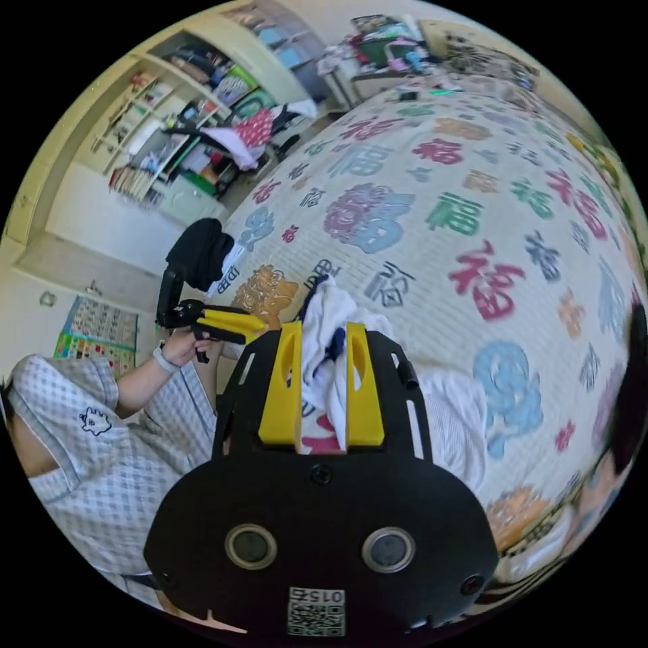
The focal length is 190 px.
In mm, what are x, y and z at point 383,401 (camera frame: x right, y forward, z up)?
(24, 71, -29)

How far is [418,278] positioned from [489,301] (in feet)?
0.37

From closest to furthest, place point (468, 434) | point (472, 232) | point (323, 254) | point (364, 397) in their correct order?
1. point (364, 397)
2. point (468, 434)
3. point (472, 232)
4. point (323, 254)

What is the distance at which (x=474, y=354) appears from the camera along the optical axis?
0.21 metres

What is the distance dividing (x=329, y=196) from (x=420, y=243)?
0.834 ft

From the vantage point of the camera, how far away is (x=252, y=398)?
7.2 cm

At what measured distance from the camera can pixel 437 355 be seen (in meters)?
0.23

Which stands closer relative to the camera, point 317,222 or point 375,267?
point 375,267

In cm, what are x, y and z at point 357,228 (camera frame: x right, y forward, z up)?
(6.4, 33.6, 19.4)

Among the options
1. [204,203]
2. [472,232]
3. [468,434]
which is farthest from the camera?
[204,203]

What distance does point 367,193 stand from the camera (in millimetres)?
344

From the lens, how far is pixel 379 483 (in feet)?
0.14

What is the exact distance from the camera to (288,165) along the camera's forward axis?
0.54 m

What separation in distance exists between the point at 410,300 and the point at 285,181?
0.55 metres

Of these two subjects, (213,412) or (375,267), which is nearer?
(375,267)

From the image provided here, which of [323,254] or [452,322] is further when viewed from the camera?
[323,254]

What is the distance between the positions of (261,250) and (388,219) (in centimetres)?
32.1

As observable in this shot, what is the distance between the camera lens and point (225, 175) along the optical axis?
1704 millimetres

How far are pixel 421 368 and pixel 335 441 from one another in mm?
175

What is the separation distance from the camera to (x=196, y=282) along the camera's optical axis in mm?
461

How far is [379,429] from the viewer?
0.201 ft

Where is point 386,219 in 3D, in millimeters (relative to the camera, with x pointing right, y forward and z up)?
(117, 312, 204)

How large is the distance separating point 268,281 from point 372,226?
254 millimetres
